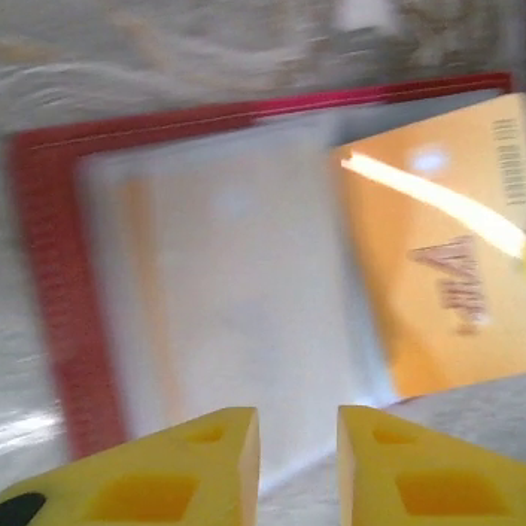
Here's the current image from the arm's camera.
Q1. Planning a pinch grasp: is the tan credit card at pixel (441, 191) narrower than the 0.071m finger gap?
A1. yep

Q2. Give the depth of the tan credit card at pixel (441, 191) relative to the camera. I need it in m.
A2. 0.158m

